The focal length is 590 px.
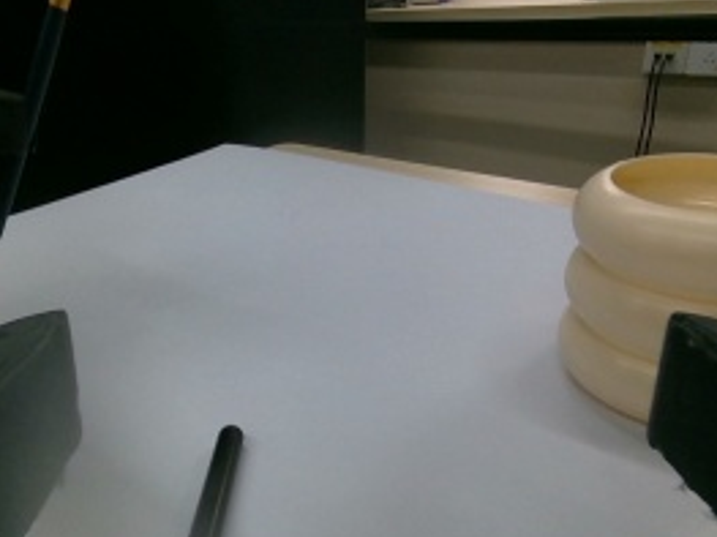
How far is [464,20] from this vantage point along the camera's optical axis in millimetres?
1268

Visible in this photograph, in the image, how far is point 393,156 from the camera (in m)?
1.92

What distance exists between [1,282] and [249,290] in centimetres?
19.8

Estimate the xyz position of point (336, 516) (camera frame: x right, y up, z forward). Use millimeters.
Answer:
(-9, -97, 228)

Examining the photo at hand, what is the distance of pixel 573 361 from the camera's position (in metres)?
0.29

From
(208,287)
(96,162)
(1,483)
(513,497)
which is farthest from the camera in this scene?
(96,162)

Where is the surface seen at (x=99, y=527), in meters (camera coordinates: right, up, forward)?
(-0.103, -0.103, 0.224)

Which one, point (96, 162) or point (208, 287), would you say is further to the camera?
point (96, 162)

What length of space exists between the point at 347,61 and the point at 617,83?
2.111ft

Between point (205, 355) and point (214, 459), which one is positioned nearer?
point (214, 459)

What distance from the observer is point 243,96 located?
1.23 meters

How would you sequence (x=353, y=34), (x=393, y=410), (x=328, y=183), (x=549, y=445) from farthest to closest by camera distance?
(x=353, y=34), (x=328, y=183), (x=393, y=410), (x=549, y=445)

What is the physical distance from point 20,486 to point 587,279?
247mm

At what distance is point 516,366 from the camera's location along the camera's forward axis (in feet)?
1.02

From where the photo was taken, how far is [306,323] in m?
0.36

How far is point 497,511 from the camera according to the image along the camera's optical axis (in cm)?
22.9

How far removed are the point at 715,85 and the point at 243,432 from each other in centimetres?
145.5

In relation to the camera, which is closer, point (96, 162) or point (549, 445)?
point (549, 445)

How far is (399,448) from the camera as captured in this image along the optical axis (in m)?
0.26

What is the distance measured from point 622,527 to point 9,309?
15.04 inches

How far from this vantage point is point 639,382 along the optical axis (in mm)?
260

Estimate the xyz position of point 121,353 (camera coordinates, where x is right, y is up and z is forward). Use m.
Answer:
(-0.139, -0.050, 0.335)

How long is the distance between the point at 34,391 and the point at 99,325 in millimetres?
318
